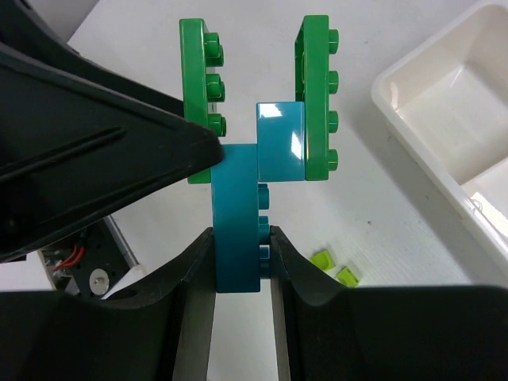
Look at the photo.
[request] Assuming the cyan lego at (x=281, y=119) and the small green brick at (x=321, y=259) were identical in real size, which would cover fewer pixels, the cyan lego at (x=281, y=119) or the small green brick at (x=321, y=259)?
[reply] the small green brick
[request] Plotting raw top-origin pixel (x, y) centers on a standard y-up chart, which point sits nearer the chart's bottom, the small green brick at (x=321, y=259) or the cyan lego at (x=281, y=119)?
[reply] the cyan lego
